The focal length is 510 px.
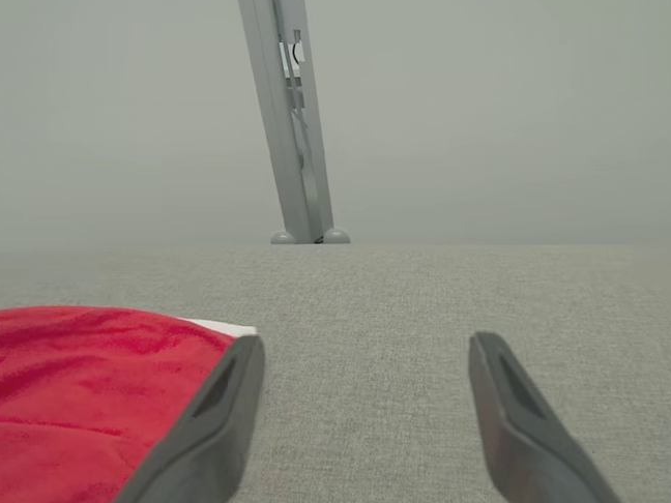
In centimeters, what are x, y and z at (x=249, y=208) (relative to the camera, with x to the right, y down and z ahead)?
(-12.8, -6.1, 76.4)

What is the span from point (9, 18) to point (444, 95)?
56.6 centimetres

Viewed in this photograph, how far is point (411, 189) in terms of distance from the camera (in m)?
0.705

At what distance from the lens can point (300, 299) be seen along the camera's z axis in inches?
14.13

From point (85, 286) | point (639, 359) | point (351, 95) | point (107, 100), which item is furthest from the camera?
point (107, 100)

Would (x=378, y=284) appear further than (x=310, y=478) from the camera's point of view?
Yes

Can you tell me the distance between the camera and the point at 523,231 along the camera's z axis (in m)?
0.692

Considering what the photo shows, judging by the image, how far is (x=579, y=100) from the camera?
23.57 inches

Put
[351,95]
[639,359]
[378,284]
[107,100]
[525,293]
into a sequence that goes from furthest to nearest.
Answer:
[107,100], [351,95], [378,284], [525,293], [639,359]

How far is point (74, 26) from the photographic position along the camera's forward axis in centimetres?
68.2

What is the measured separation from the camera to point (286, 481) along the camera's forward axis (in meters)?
0.219

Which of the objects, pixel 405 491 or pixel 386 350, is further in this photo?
pixel 386 350

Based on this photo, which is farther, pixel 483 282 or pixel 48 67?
pixel 48 67

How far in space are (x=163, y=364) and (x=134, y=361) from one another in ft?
0.041

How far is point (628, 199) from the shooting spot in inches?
25.08

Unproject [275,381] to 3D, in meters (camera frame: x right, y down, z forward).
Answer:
(-0.034, 0.072, 0.279)

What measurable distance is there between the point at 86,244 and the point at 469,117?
63.4 cm

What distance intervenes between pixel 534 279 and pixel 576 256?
5.6 centimetres

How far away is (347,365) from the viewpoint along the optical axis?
0.930 feet

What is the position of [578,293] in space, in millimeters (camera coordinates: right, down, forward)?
(161, 28, 332)

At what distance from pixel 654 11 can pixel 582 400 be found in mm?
490

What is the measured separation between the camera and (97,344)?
9.34 inches
